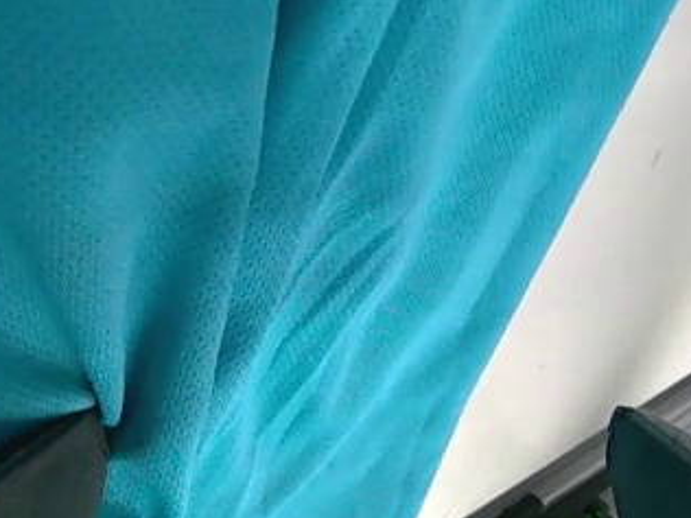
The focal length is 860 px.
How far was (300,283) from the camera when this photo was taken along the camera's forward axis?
0.16m

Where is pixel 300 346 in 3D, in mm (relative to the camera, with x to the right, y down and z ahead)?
(-9, 17, 168)

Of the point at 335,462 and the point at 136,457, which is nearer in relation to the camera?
the point at 136,457

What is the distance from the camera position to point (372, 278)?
16.7 centimetres

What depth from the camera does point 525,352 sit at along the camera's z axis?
29.3 centimetres

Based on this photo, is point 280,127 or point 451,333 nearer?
point 280,127

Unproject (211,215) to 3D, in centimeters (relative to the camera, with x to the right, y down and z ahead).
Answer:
(-2.0, -0.6, 12.8)

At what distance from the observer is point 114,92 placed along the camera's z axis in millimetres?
108

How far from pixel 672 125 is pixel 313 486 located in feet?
0.51

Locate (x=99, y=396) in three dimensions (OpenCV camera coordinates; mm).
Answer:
(-38, 22, 135)

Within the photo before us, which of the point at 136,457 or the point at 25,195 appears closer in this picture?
the point at 25,195

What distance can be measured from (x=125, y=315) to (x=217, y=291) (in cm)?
1.4

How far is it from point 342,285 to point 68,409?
0.181ft

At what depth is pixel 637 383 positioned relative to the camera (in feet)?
1.40

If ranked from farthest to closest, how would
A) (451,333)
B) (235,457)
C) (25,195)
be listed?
(451,333) → (235,457) → (25,195)

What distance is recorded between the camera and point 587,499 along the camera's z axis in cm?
46.0

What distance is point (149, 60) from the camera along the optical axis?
10.9cm

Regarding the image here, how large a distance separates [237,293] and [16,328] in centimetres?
3.7

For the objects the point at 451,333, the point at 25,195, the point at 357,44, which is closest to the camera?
the point at 25,195

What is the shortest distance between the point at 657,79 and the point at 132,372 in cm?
17.2

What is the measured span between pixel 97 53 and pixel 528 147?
0.342ft

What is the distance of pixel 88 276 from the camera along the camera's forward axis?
0.12m

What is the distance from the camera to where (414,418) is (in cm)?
22.9
